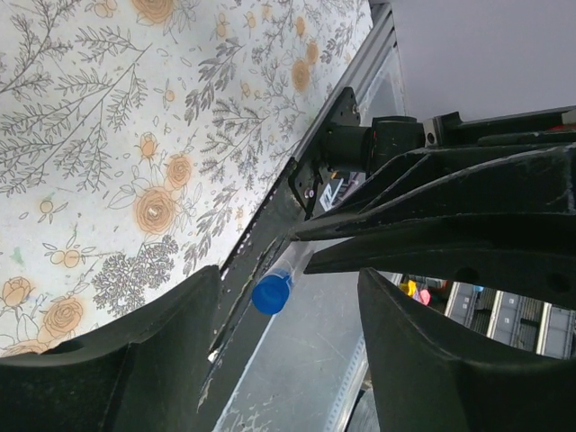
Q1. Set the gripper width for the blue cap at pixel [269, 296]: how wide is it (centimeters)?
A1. 1.4 cm

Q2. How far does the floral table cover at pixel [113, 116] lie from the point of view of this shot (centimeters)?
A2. 28.7 cm

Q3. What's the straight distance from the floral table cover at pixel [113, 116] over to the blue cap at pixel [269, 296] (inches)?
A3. 8.6 in

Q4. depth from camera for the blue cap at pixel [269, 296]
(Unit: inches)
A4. 5.6 in

